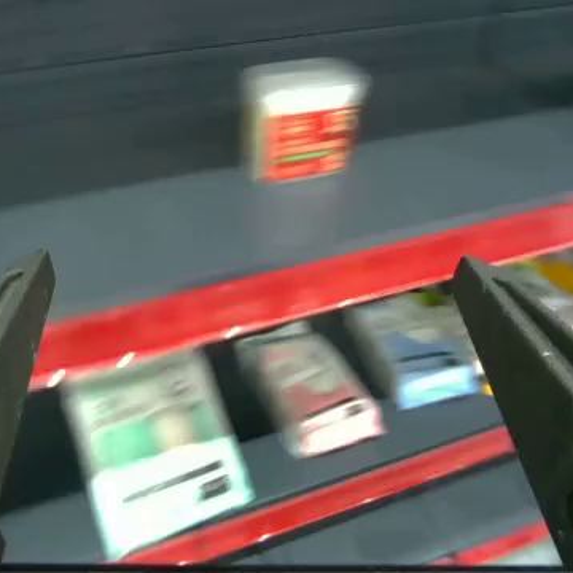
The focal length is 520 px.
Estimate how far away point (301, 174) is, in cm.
45.7
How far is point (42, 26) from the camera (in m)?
0.535
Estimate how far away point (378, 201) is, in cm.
43.2
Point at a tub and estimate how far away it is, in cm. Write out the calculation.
Location: (301, 118)
Endpoints: (304, 60), (308, 177)
Span in the image = √((308 - 304)² + (177 - 60)²) = 117 px
Physical span ≈ 9.6 cm
Distance from the camera = focal length · physical span / span in the image = 520 · 9.6 / 117 = 42.7 cm
